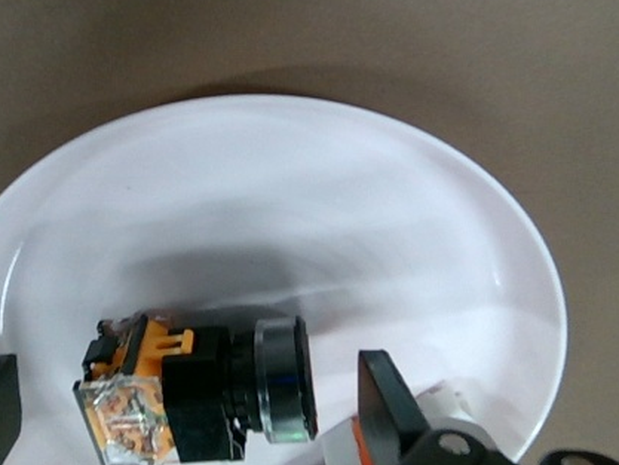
**How far sideways, vertically and forward or back is the white plate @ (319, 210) from the tool tip (cm)?**
right by 3.8 centimetres / up by 4.2 centimetres / forward by 0.7 centimetres

